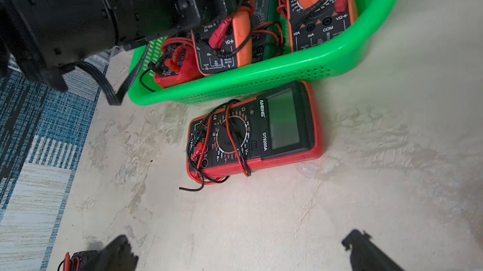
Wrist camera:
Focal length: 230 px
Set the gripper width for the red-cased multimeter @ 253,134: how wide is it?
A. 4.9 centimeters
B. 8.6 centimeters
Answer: B
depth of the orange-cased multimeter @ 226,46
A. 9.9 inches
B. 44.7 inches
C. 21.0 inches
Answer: A
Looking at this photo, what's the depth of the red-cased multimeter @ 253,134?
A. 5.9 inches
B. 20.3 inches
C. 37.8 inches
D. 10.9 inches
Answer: D
